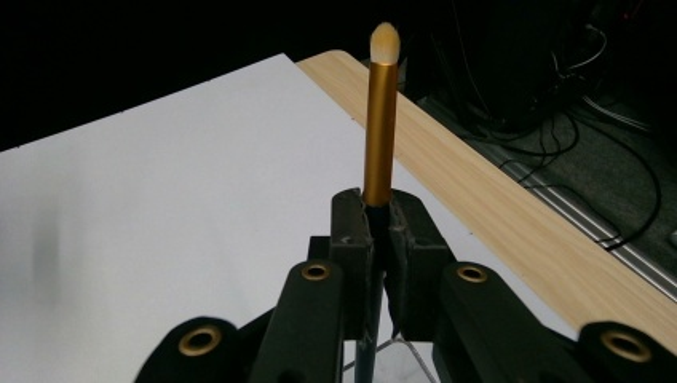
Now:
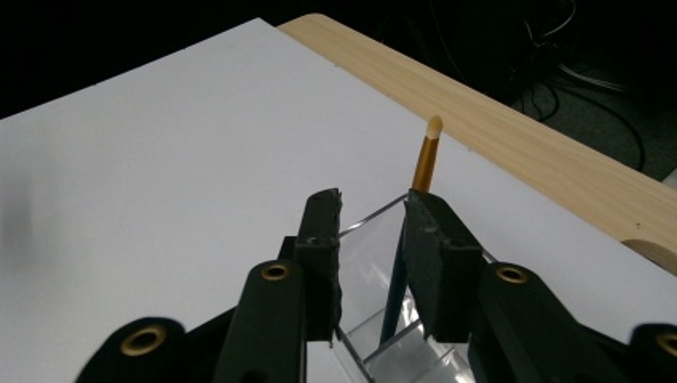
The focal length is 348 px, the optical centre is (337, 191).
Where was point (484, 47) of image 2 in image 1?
[508, 75]
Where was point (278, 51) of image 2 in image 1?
[298, 95]
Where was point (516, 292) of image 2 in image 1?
on the gripper
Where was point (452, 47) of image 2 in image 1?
[475, 71]
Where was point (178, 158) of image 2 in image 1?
[193, 205]
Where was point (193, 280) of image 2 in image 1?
hidden
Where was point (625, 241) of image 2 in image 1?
hidden
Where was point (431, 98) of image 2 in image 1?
[441, 161]
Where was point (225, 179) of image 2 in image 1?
[236, 234]
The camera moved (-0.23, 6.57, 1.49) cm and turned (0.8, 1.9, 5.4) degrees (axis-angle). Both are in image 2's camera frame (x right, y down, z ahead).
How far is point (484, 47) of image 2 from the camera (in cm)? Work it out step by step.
In image 1: (508, 75)
Lens distortion: small
With the camera's turn undone = (508, 75) rotated by (-0.8, -1.9, -5.4) degrees = (482, 67)
Parallax in y = 67 − 47 = 20 px
Pixels from centre = 67 − 191 = -124 px
Depth = (focal length × move down − pixels from centre × move ahead) / parallax = (348 × 6.57 − (-124) × 1.49) / 20 = (2286.36 − (-184.76)) / 20 = 2471.12 / 20 = 123.6 cm
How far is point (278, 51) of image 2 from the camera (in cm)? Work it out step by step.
In image 1: (298, 95)
Lens distortion: small
With the camera's turn undone = (298, 95) rotated by (-0.8, -1.9, -5.4) degrees = (278, 104)
Parallax in y = 104 − 51 = 53 px
Pixels from centre = 104 − 191 = -87 px
Depth = (focal length × move down − pixels from centre × move ahead) / parallax = (348 × 6.57 − (-87) × 1.49) / 53 = (2286.36 − (-129.63)) / 53 = 2415.99 / 53 = 45.6 cm
